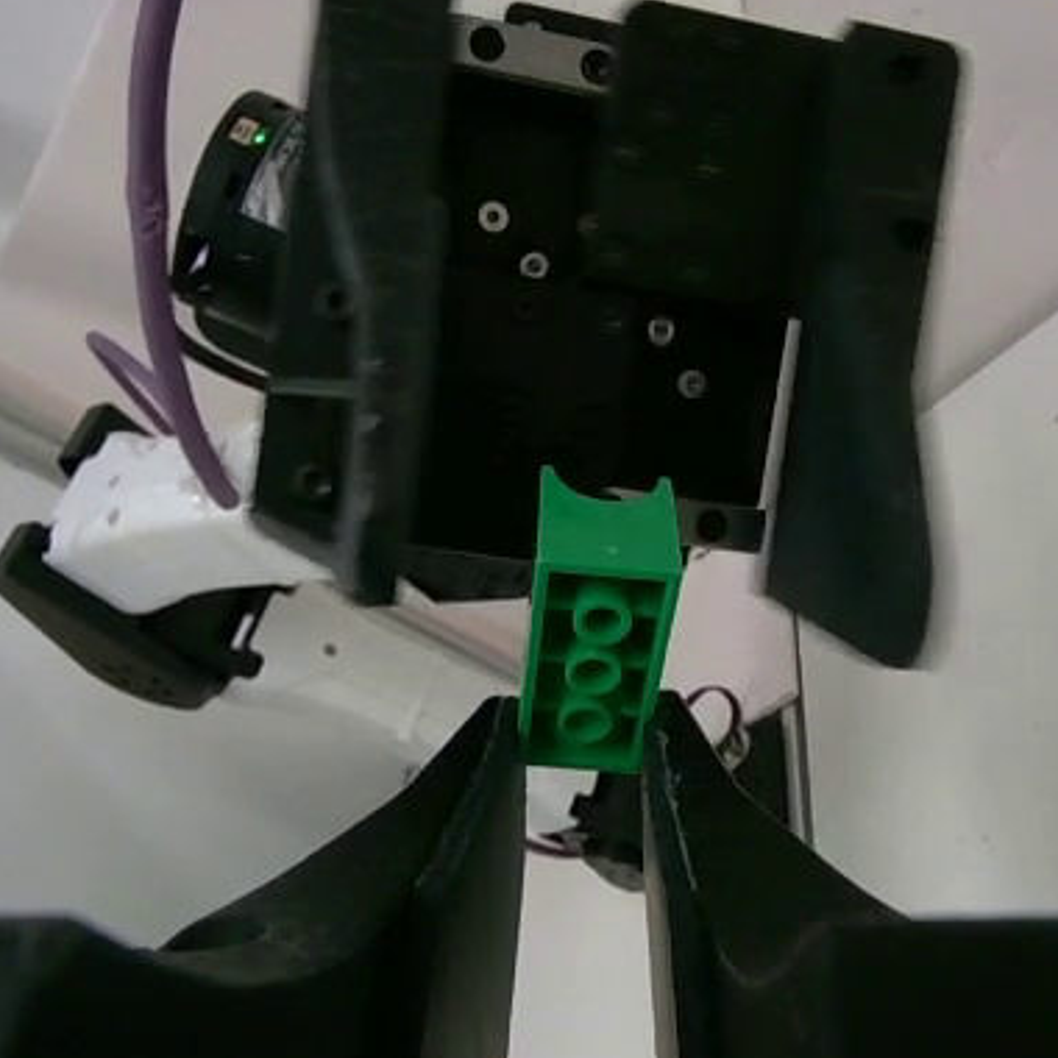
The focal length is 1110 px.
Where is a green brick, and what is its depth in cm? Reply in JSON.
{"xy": [611, 552], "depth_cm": 12.4}
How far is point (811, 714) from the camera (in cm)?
70.5
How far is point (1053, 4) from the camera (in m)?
0.574
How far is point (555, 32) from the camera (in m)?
0.194
